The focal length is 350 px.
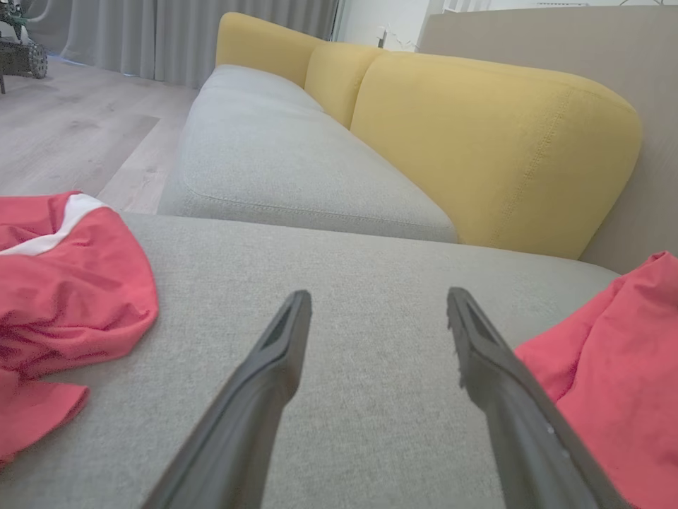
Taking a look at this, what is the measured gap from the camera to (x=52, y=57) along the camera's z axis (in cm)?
293.0

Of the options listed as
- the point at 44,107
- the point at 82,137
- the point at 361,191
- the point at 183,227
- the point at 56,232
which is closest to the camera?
the point at 56,232

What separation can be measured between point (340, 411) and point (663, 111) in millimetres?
909

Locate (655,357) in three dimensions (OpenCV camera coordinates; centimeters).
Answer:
(22.3, 7.2, 21.3)

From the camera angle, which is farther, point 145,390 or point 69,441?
point 145,390

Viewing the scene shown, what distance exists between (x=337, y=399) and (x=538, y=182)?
2.032 feet

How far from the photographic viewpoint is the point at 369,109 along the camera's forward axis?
1.381m

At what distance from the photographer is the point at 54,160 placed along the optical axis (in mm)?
1294

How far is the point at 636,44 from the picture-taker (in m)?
0.713

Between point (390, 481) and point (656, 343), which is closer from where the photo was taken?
point (390, 481)

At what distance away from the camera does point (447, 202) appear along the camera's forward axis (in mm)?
823

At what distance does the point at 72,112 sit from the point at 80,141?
1.576 ft

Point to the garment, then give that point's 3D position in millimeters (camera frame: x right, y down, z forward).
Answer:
[631,381], at (194, 84, 203)

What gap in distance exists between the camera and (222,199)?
1.809 ft

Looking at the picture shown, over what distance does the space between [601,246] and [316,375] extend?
0.832 meters

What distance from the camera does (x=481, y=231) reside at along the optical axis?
720mm

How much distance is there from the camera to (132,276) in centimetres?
25.4

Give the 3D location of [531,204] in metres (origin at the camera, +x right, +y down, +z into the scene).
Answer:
(0.384, -0.100, 0.656)
